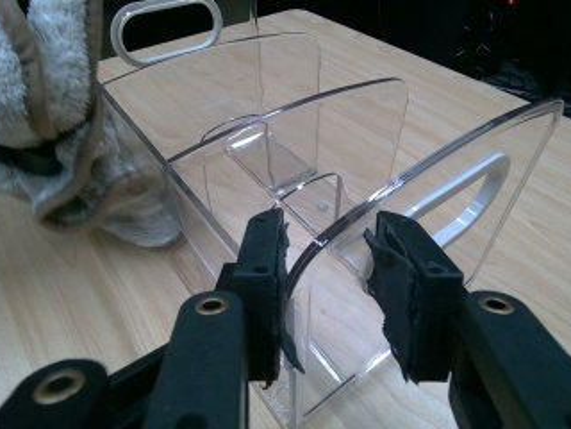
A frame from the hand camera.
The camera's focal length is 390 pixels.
The camera sees the towel at x=27, y=72 at a depth of 170 mm.
The spot at pixel x=516, y=83 has a depth from the camera of 1769 mm.
The z-distance from the camera to the spot at pixel x=518, y=22 is 1706 mm.
Relative to the camera, the spot at pixel x=93, y=311 sits at a depth of 243 mm.
Subtracting the depth of the spot at pixel x=461, y=310 from that of the spot at pixel x=257, y=236 gives 21 mm.
The distance from the camera to the spot at pixel x=552, y=84 is 1604 mm.
